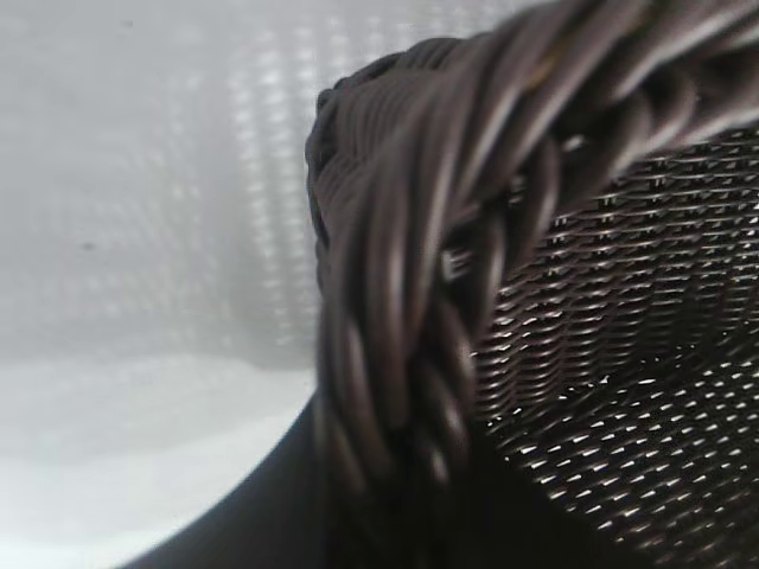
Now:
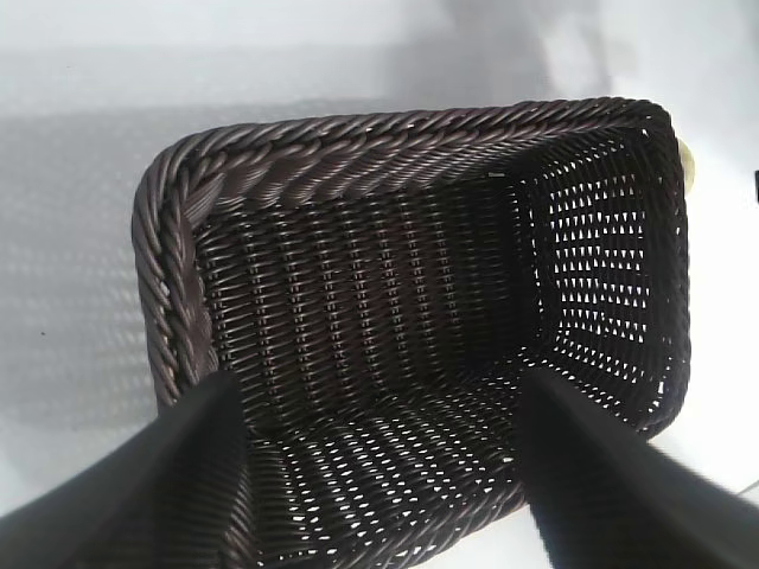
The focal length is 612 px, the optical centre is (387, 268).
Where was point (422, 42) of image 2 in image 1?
out of view
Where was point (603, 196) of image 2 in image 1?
out of view
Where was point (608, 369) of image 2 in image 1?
out of view
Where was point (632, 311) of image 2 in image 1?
out of view
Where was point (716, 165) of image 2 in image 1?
out of view
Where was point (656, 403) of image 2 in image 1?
out of view
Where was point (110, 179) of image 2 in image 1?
out of view
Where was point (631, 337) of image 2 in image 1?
out of view
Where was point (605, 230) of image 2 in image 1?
out of view
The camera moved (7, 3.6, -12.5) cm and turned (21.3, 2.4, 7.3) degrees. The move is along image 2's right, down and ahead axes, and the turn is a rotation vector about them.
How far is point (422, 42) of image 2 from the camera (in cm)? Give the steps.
Match in image 1: out of view, so can't triangulate
Depth by eye: about 36.8 cm
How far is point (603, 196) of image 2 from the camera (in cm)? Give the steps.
Match in image 1: out of view, so can't triangulate
Depth by eye: about 35.9 cm
